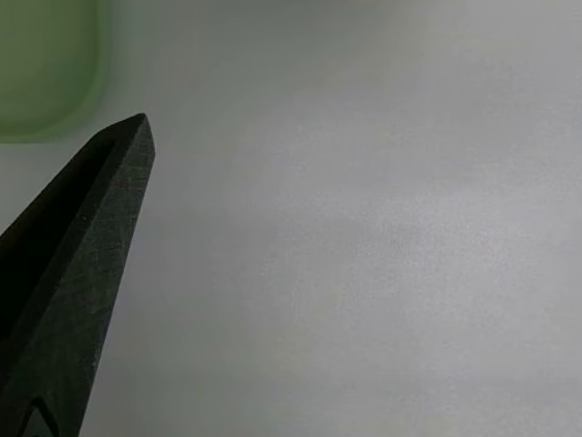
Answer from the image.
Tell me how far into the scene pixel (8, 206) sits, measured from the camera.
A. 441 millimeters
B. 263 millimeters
B.
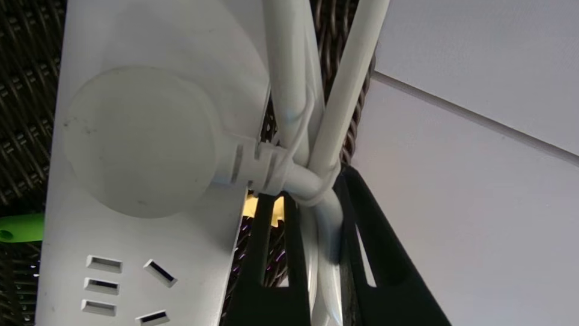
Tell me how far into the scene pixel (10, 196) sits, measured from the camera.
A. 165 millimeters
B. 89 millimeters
A.
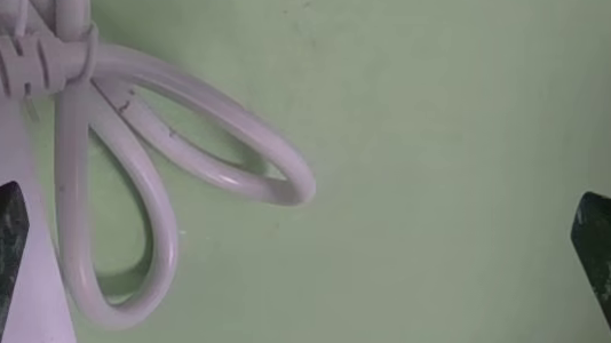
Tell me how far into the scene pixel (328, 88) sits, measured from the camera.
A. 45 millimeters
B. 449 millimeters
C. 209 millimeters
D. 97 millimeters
C.
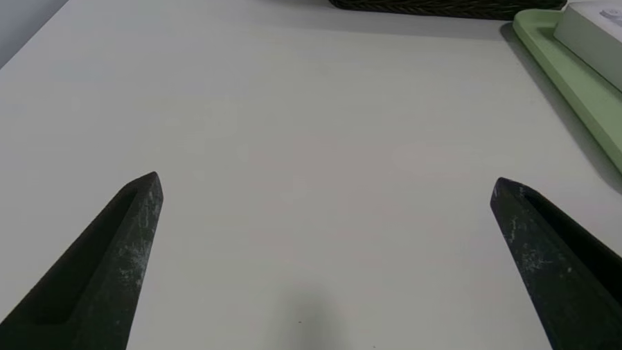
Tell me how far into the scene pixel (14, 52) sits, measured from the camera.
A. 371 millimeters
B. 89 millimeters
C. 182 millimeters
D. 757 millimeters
A.
